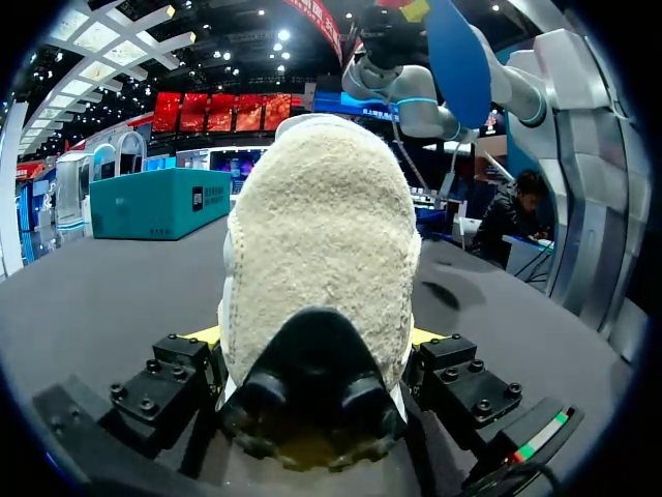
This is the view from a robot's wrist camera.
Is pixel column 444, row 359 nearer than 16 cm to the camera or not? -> yes
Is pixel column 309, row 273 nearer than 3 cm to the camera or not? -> no
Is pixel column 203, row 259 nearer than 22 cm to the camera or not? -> no
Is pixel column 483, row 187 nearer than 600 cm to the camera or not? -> yes
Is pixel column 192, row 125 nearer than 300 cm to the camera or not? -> no
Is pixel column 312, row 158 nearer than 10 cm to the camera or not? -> yes
